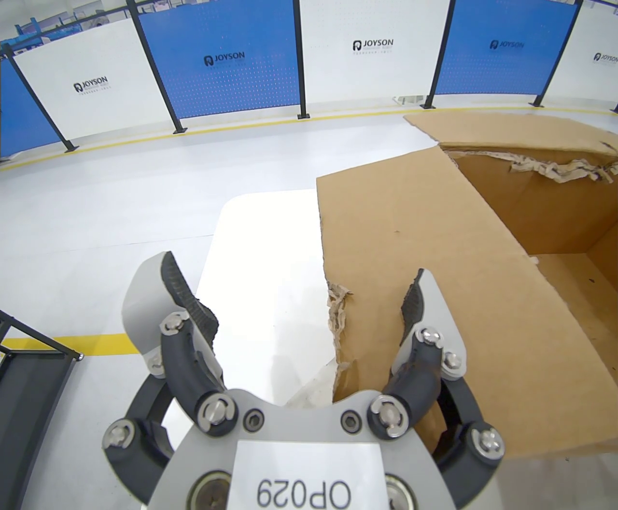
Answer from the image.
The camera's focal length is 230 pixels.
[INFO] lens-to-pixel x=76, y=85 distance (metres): 2.18
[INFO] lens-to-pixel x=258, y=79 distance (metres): 2.35
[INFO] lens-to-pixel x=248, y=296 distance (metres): 0.30
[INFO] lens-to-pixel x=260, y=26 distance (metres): 2.02
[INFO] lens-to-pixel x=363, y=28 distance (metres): 2.09
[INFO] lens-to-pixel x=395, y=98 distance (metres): 2.64
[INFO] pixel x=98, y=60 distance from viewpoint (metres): 2.06
